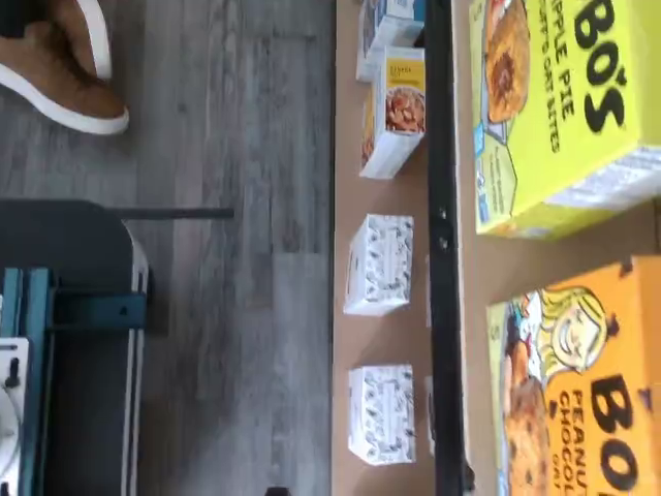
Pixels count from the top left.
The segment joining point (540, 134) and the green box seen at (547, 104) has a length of 0.6in.
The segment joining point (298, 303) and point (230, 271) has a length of 5.2in.
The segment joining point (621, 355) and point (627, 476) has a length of 1.6in.
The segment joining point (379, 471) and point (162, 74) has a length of 31.2in.
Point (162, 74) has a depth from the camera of 45.3in.
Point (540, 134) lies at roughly 11.8in from the camera.
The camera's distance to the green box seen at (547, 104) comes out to 11.6in.
